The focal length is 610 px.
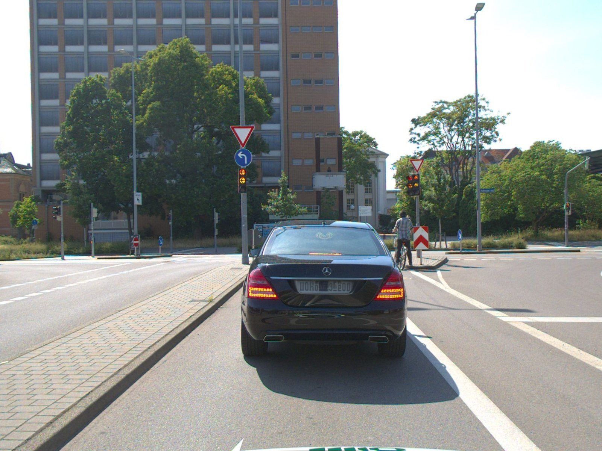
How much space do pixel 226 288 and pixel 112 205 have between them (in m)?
52.0

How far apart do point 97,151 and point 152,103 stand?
22.1 feet

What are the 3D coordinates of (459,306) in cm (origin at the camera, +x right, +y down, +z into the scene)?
(294, 144, 1115)

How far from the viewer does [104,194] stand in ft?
195

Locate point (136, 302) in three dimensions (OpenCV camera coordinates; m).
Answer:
(-2.89, 1.30, 10.81)

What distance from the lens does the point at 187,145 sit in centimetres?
5765

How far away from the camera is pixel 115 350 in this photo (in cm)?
662

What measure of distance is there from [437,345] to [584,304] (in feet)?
17.2

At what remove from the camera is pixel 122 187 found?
183 ft

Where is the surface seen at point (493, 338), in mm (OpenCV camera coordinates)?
(2575, 1446, 8037)

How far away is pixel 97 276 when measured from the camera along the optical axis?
19.6 meters

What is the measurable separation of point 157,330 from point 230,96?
54.1m

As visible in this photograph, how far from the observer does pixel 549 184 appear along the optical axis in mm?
47833

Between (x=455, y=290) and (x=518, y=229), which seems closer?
(x=455, y=290)

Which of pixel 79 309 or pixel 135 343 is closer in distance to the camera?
pixel 135 343

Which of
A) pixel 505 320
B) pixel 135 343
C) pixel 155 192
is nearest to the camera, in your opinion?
pixel 135 343

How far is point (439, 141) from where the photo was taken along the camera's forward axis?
77452mm

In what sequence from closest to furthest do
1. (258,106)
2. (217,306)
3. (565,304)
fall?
(217,306), (565,304), (258,106)

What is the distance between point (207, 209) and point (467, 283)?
4610cm

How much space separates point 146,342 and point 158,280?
9.76 meters

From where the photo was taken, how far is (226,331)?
857cm

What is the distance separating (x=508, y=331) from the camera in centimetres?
851

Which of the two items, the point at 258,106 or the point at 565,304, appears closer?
the point at 565,304
